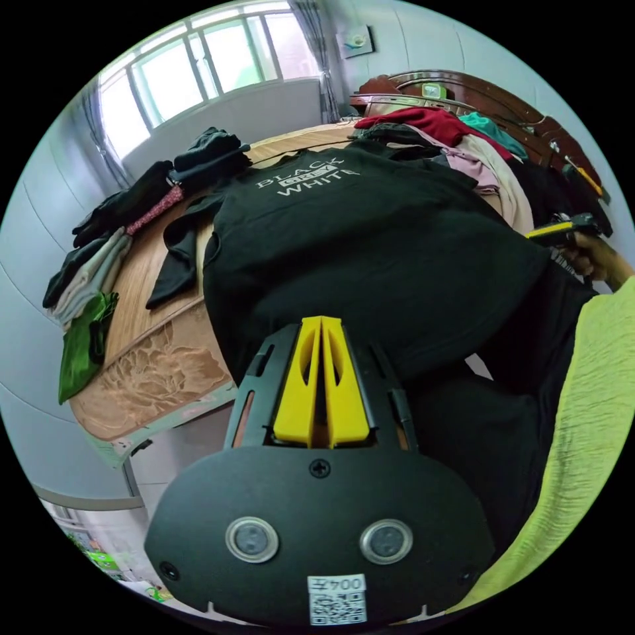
[INFO] further back: the point at <182, 305> or the point at <169, 259>: point at <169, 259>
[INFO] closer one (the point at <214, 184>, the black long-sleeve at <370, 245>): black long-sleeve at <370, 245>
[INFO] farthest of the point at <453, 314> and the point at <163, 315>: point at <163, 315>
[INFO] depth at the bed at <159, 370> (mm): 312
